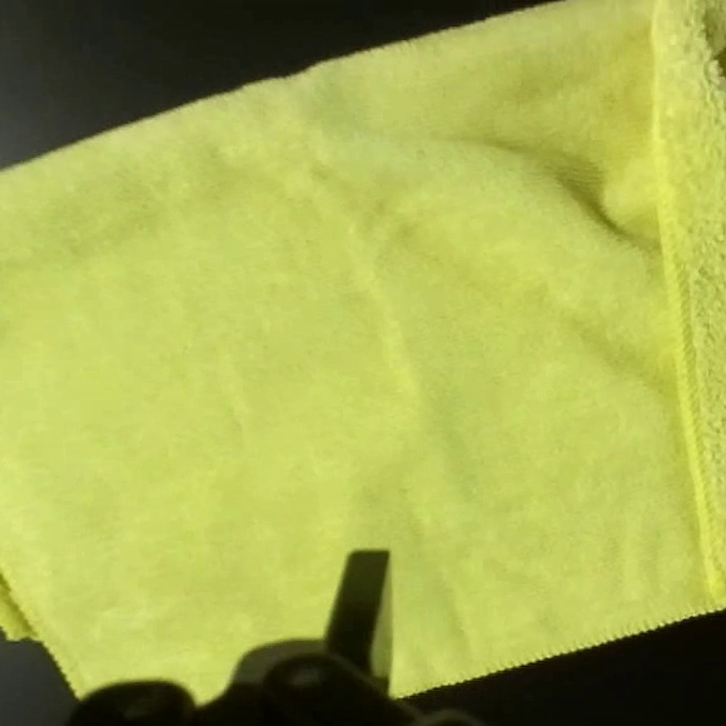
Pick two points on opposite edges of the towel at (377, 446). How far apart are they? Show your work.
Physical size ~ 19.9 cm
Edges: (292, 76), (433, 685)
Apparent size = sqrt((433 - 292)**2 + (685 - 76)**2) = 625 px
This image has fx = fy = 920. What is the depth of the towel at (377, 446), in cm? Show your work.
Distance = focal length * physical size / apparent size = 920 * 19.9 / 625 = 29.3 cm
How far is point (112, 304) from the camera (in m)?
0.284
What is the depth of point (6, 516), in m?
0.303
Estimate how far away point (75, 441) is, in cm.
29.8
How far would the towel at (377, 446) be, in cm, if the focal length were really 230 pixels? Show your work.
Distance = focal length * physical size / apparent size = 230 * 19.9 / 625 = 7.3 cm
